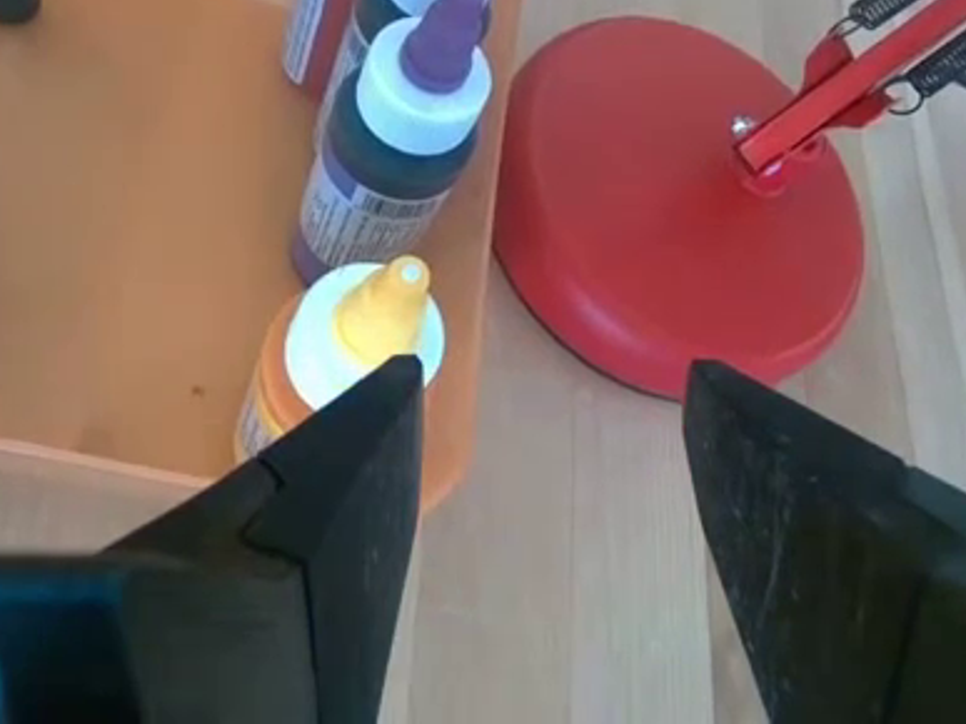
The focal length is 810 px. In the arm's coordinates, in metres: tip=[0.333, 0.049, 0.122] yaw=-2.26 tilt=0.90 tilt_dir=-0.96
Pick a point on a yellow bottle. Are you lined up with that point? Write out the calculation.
Yellow bottle: pixel (363, 320)
Where the gripper would land if lowered vertically: (361, 560)
Error right in the picture ≈ -0.022 m
Error up in the picture ≈ 0.022 m
Picture right, in the arm's axes = (cos(yaw), sin(yaw)) = (cos(-2.26), sin(-2.26)) = (-0.636, -0.772)
Picture up, in the arm's axes = (-sin(yaw), cos(yaw)) = (0.772, -0.636)
Move = error right · picture right + error up · picture up = -0.022 · (-0.636, -0.772) + 0.022 · (0.772, -0.636) = (0.031, 0.003) m
New position = tip + move = (0.333, 0.049) + (0.031, 0.003) = (0.364, 0.052) m
Distance to move = √(0.031² + 0.003²) = 0.031 m
Lined up (within 0.02 m)? 0.031 ≥ 0.02, so no
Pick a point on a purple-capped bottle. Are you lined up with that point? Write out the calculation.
Purple-capped bottle: pixel (413, 98)
Where the gripper would land if lowered vertically: (361, 560)
Error right in the picture ≈ -0.015 m, after correcting for the viewing angle (in raw pixels, the point is right of the landing spot)
Error up in the picture ≈ 0.075 m
Picture right, in the arm's axes = (cos(yaw), sin(yaw)) = (cos(-2.26), sin(-2.26)) = (-0.636, -0.772)
Picture up, in the arm's axes = (-sin(yaw), cos(yaw)) = (0.772, -0.636)
Move = error right · picture right + error up · picture up = -0.015 · (-0.636, -0.772) + 0.075 · (0.772, -0.636) = (0.067, -0.036) m
New position = tip + move = (0.333, 0.049) + (0.067, -0.036) = (0.400, 0.013) m
Distance to move = √(0.067² + (-0.036)²) = 0.076 m
Lined up (within 0.02 m)? 0.076 ≥ 0.02, so no
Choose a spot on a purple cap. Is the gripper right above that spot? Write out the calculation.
Purple cap: pixel (435, 53)
Where the gripper would land if lowered vertically: (361, 560)
Error right in the picture ≈ -0.013 m, after correcting for the viewing angle (in raw pixels, the point is right of the landing spot)
Error up in the picture ≈ 0.079 m
Picture right, in the arm's axes = (cos(yaw), sin(yaw)) = (cos(-2.26), sin(-2.26)) = (-0.636, -0.772)
Picture up, in the arm's axes = (-sin(yaw), cos(yaw)) = (0.772, -0.636)
Move = error right · picture right + error up · picture up = -0.013 · (-0.636, -0.772) + 0.079 · (0.772, -0.636) = (0.069, -0.040) m
New position = tip + move = (0.333, 0.049) + (0.069, -0.040) = (0.402, 0.009) m
Distance to move = √(0.069² + (-0.040)²) = 0.080 m
Lined up (within 0.02 m)? 0.080 ≥ 0.02, so no
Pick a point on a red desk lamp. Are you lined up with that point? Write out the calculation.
Red desk lamp: pixel (677, 238)
Where the gripper would land if lowered vertically: (361, 560)
Error right in the picture ≈ 0.093 m
Error up in the picture ≈ 0.103 m
Picture right, in the arm's axes = (cos(yaw), sin(yaw)) = (cos(-2.26), sin(-2.26)) = (-0.636, -0.772)
Picture up, in the arm's axes = (-sin(yaw), cos(yaw)) = (0.772, -0.636)
Move = error right · picture right + error up · picture up = 0.093 · (-0.636, -0.772) + 0.103 · (0.772, -0.636) = (0.020, -0.137) m
New position = tip + move = (0.333, 0.049) + (0.020, -0.137) = (0.353, -0.088) m
Distance to move = √(0.020² + (-0.137)²) = 0.138 m
Lined up (within 0.02 m)? 0.138 ≥ 0.02, so no
